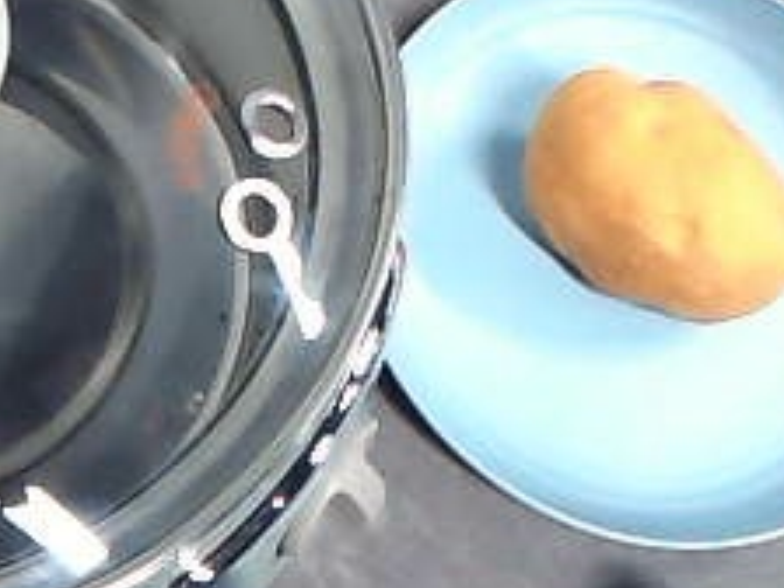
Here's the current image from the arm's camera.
the smooth orange-brown potato len: 8.9 centimetres
the smooth orange-brown potato camera range: 46.1 centimetres
point-to-point distance the plate at (x=652, y=428)–the smooth orange-brown potato at (x=659, y=201): 7.5 centimetres
object width the smooth orange-brown potato: 6.3 centimetres
